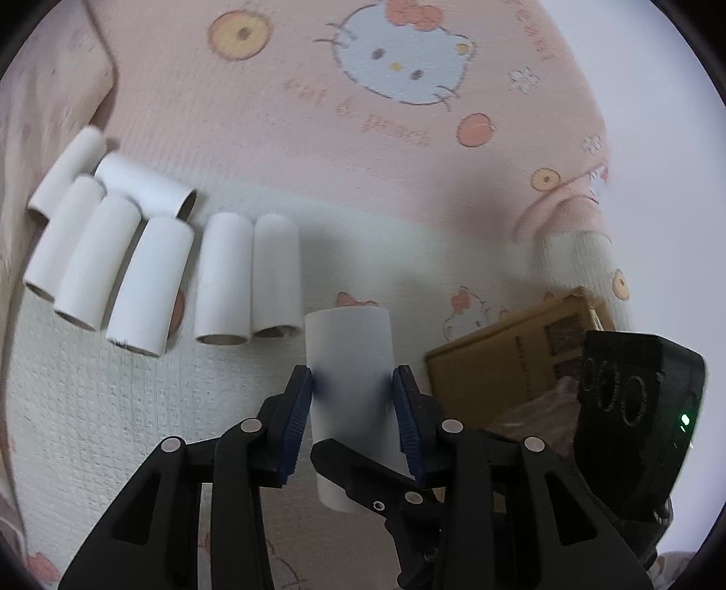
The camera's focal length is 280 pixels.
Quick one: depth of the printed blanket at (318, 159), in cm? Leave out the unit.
30.3
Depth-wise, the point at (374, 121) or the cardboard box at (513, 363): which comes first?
cardboard box at (513, 363)
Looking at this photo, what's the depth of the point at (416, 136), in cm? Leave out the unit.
32.9
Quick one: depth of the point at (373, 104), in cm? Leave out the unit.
27.8
